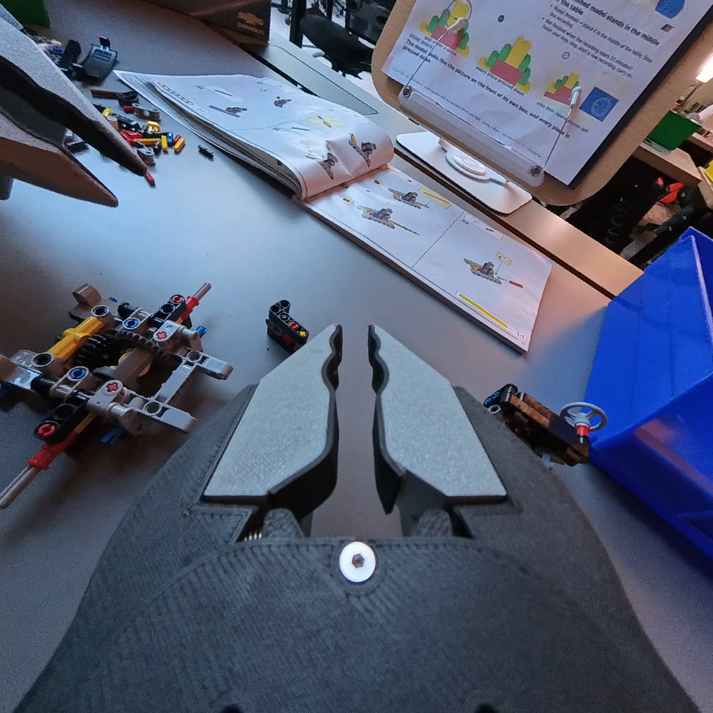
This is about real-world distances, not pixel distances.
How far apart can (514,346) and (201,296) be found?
257 millimetres

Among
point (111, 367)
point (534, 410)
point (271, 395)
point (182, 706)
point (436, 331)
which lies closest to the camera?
point (182, 706)

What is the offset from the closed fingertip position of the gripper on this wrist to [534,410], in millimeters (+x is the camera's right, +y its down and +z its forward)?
(101, 44, 17)

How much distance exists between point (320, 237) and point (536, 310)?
0.778 feet

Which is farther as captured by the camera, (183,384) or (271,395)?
(183,384)

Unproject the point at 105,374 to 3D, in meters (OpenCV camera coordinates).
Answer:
(-0.115, 0.008, 0.137)

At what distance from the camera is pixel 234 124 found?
0.328 metres

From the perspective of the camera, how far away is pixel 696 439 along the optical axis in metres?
0.279

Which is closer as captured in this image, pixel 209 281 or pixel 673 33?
pixel 209 281

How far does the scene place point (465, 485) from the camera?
0.066m

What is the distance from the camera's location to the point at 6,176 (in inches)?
5.79

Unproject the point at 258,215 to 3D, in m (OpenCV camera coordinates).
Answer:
(-0.089, -0.128, 0.272)

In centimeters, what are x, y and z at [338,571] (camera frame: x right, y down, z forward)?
(-0.3, 3.5, 4.9)

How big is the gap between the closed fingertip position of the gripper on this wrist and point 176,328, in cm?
9.3

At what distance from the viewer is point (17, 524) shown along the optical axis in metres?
0.118

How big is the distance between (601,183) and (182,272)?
18.42 inches

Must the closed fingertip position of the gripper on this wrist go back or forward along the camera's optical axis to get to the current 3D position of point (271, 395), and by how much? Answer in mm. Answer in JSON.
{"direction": "back", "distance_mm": 62}

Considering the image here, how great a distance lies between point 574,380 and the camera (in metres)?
0.277

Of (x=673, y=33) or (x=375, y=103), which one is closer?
(x=673, y=33)

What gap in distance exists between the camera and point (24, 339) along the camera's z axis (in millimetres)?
156

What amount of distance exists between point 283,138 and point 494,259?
0.275m

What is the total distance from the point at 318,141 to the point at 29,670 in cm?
41.8

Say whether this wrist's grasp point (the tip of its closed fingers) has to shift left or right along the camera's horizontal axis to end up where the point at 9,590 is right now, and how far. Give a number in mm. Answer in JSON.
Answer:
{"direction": "left", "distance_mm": 125}

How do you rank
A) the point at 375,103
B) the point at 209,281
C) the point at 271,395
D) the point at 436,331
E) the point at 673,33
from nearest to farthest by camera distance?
the point at 271,395 < the point at 209,281 < the point at 436,331 < the point at 673,33 < the point at 375,103

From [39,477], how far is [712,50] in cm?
64.7

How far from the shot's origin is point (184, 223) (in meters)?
0.239

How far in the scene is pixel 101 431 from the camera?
143 mm
